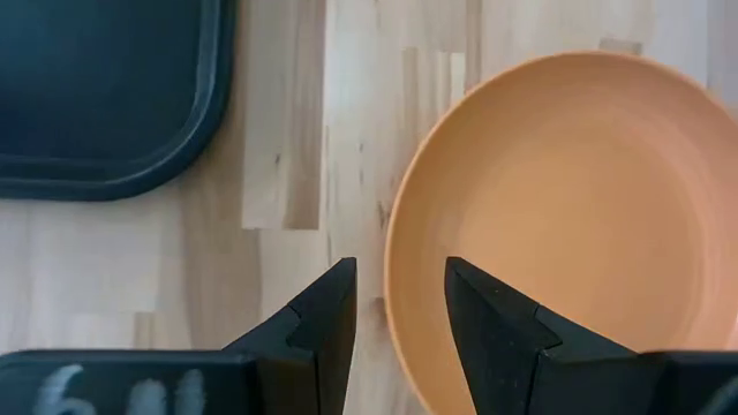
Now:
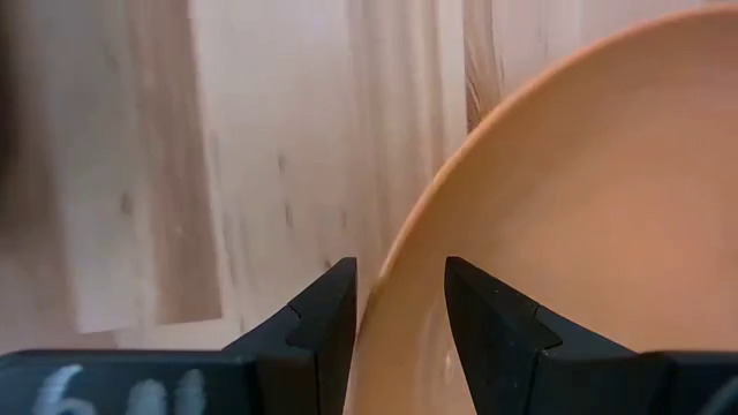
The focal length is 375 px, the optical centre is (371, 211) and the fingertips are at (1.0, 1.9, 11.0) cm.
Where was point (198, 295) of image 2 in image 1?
[307, 214]
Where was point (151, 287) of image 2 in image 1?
[283, 206]
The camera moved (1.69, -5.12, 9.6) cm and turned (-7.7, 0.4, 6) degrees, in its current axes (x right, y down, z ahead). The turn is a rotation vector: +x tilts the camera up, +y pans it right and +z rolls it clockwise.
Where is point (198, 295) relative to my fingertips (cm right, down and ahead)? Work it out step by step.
Same point in image 1: (307, 214)
Lens distortion: small
Without the rotation = (307, 214) rotated by (7.7, -0.4, -6) degrees = (302, 170)
Disparity in y = 170 - 295 = -125 px
Pixels from centre = 170 - 211 = -41 px
Depth = (focal length * move down - pixels from centre * move ahead) / disparity = (375 * (-5.12) - (-41) * 9.6) / (-125) = (-1920 - (-393.6)) / (-125) = -1526.4 / (-125) = 12.2 cm
Right of the camera = (x - centre x) * depth / focal length = (198 - 371) * 12.2 / 375 = -5.6 cm
Down from the camera = (y - centre y) * depth / focal length = (295 - 211) * 12.2 / 375 = 2.7 cm
From the fingertips = (right, down, depth) - fingertips = (-5.6, 2.7, 12.2) - (1.0, 1.9, 11.0) = (-6.6, 0.8, 1.2) cm
Between the fingers? no
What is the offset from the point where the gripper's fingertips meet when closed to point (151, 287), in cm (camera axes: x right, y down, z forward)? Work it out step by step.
Same point in image 1: (283, 206)
Lens distortion: small
Without the rotation = (283, 206) rotated by (7.7, -0.4, -6) degrees = (277, 165)
Disparity in x = 277 - 151 = 126 px
Pixels from centre = 277 - 371 = -94 px
Depth = (focal length * move right - pixels from centre * move ahead) / disparity = (375 * 1.69 - (-94) * 9.6) / 126 = (633.75 - (-902.4)) / 126 = 1536.15 / 126 = 12.2 cm
Right of the camera = (x - centre x) * depth / focal length = (151 - 371) * 12.2 / 375 = -7.2 cm
Down from the camera = (y - centre y) * depth / focal length = (287 - 211) * 12.2 / 375 = 2.5 cm
From the fingertips = (right, down, depth) - fingertips = (-7.2, 2.5, 12.2) - (1.0, 1.9, 11.0) = (-8.2, 0.6, 1.2) cm
Between the fingers? no
